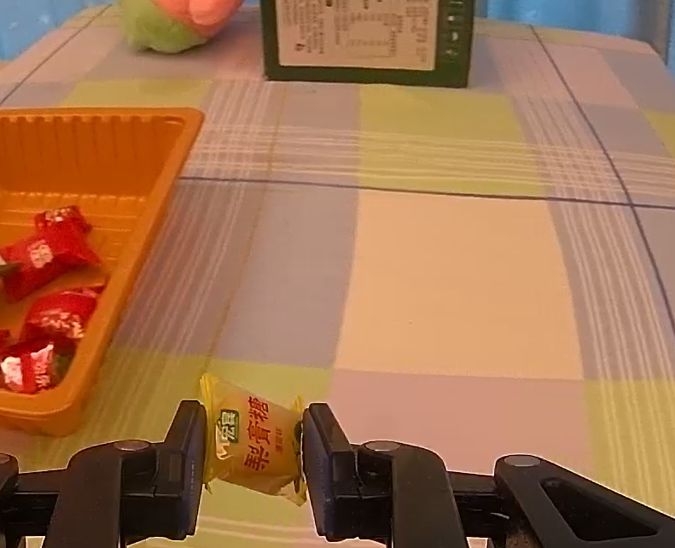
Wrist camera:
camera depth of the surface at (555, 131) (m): 0.556
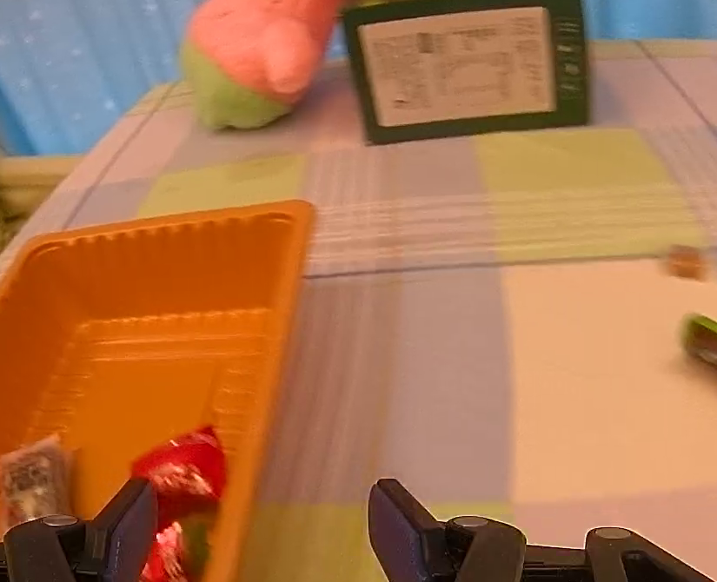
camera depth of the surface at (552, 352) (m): 0.362
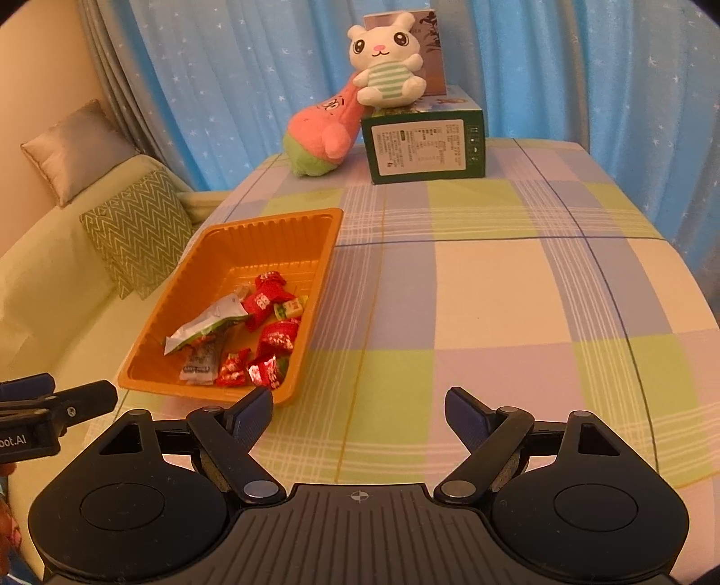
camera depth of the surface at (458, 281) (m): 0.385
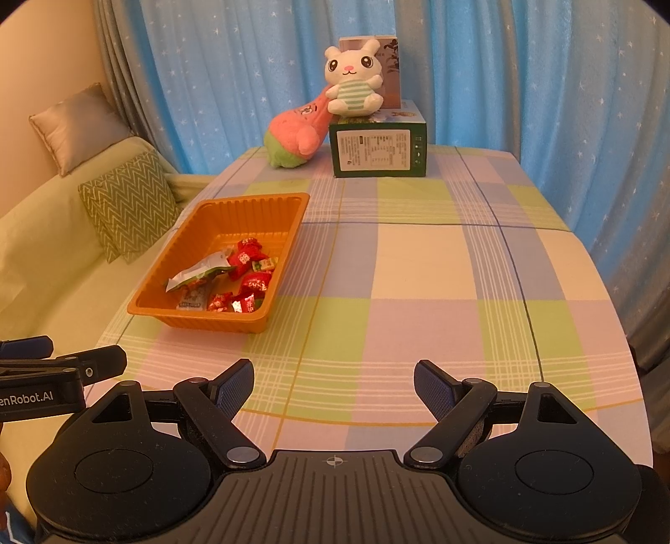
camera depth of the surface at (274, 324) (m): 0.407
